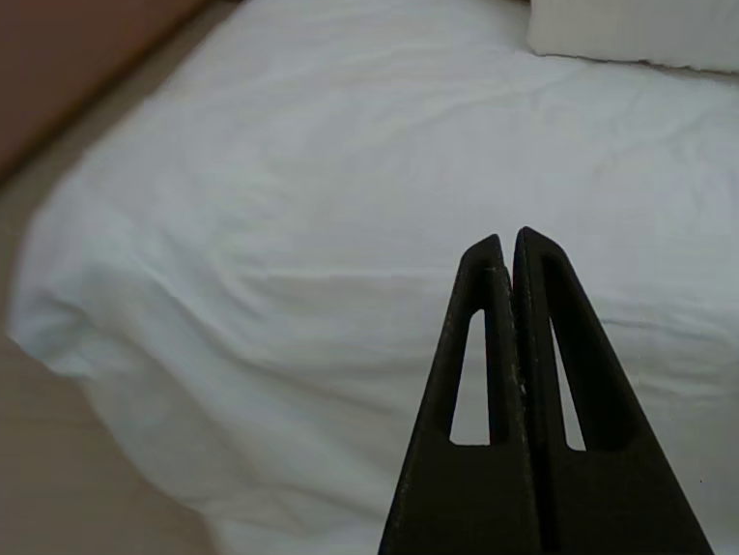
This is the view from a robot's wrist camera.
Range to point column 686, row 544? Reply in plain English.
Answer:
Point column 686, row 544 is at a depth of 0.067 m.
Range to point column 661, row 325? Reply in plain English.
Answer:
Point column 661, row 325 is at a depth of 0.317 m.
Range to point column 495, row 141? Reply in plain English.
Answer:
Point column 495, row 141 is at a depth of 0.389 m.
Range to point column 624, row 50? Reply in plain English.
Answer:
Point column 624, row 50 is at a depth of 0.466 m.
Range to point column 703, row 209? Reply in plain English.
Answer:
Point column 703, row 209 is at a depth of 0.342 m.
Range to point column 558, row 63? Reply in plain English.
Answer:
Point column 558, row 63 is at a depth of 0.495 m.
